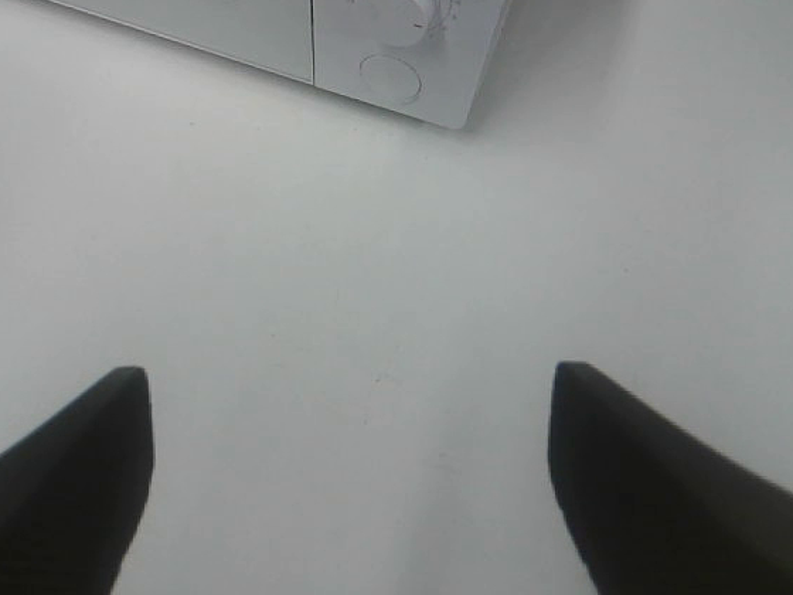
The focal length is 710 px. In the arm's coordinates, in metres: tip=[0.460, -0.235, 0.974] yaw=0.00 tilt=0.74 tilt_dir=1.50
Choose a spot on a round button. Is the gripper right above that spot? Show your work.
Round button: at (391, 81)
Going straight down, the gripper lands at: (304, 476)
Offset right in the picture ≈ 0.042 m
Offset up in the picture ≈ 0.203 m
Picture right, in the arm's axes = (cos(yaw), sin(yaw)) = (cos(0.00), sin(0.00)) = (1.000, 0.000)
Picture up, in the arm's axes = (-sin(yaw), cos(yaw)) = (0.000, 1.000)
Move = offset right · picture right + offset up · picture up = 0.042 · (1.000, 0.000) + 0.203 · (0.000, 1.000) = (0.042, 0.203) m
Target = tip + move = (0.460, -0.235) + (0.042, 0.203) = (0.502, -0.032) m
Distance to move = √(0.042² + 0.203²) = 0.207 m
Lined up (within 0.02 m)? 0.207 ≥ 0.02, so no
